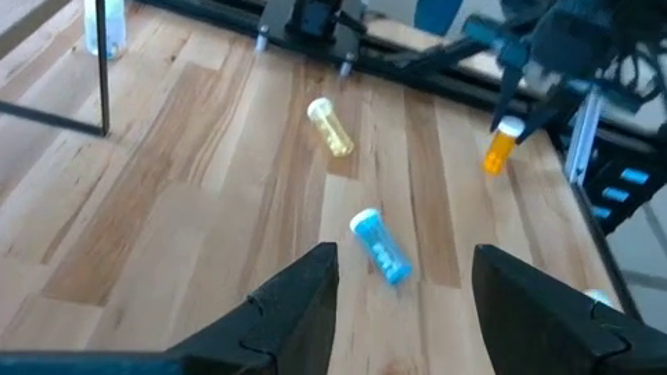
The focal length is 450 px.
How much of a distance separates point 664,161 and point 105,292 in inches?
29.96

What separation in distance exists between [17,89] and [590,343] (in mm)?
470

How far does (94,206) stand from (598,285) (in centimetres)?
46.8

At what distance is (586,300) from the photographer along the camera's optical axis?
7.2 cm

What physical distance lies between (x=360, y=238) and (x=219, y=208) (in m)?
0.121

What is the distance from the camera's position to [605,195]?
693mm

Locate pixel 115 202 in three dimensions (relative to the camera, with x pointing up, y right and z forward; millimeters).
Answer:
(-12, -164, 353)

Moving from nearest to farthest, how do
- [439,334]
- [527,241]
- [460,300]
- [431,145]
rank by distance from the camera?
[439,334] → [460,300] → [527,241] → [431,145]

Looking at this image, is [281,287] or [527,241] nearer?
[281,287]

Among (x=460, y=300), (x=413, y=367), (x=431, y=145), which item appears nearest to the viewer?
(x=413, y=367)

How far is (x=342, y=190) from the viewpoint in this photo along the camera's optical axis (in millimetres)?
430

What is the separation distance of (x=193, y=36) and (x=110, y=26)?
9.6 centimetres

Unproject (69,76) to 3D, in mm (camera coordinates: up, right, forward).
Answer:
(101, -240, 430)

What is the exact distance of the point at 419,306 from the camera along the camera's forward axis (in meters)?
0.364

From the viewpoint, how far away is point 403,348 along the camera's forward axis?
0.335m

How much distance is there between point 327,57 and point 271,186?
0.226 meters

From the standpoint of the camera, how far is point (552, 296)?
0.074 m

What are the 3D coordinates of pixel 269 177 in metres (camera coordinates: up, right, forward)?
(0.009, -0.057, 0.414)

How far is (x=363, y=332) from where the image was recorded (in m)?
0.335

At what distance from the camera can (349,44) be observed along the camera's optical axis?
0.574 m

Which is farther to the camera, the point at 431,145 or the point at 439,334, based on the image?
the point at 431,145

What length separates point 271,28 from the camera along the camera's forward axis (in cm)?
55.0

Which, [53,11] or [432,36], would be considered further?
[432,36]
